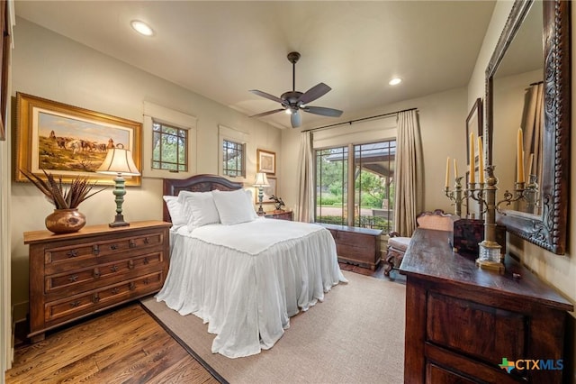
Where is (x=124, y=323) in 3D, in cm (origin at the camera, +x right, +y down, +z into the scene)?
(-157, 126, 202)

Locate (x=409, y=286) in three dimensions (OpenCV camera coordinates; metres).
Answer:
(0.58, 0.45, 1.00)

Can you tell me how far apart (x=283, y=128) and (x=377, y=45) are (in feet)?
10.4

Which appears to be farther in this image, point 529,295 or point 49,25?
point 49,25

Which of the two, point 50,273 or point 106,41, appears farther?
point 106,41

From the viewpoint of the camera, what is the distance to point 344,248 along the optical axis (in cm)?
369

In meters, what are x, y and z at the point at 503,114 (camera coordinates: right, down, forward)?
(1.47, -0.52, 1.43)

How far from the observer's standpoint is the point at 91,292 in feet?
6.55

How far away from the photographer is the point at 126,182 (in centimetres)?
267

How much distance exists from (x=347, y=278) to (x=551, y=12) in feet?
9.73

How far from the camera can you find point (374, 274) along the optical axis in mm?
3217

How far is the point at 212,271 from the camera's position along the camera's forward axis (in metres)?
2.07

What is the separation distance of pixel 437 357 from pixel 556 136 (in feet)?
3.41

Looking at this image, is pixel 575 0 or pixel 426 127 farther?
pixel 426 127

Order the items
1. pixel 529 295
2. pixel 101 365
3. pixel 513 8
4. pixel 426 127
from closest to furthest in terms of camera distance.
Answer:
1. pixel 529 295
2. pixel 513 8
3. pixel 101 365
4. pixel 426 127

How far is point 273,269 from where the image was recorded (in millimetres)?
1877

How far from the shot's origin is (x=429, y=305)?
3.15 ft

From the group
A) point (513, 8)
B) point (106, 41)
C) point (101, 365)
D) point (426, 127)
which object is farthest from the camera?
point (426, 127)

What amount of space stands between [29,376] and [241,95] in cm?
374

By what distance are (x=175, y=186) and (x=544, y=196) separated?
3.59 metres

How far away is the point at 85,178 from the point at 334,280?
123 inches

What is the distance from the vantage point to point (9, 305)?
1.51 meters

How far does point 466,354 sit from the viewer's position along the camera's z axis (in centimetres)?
89
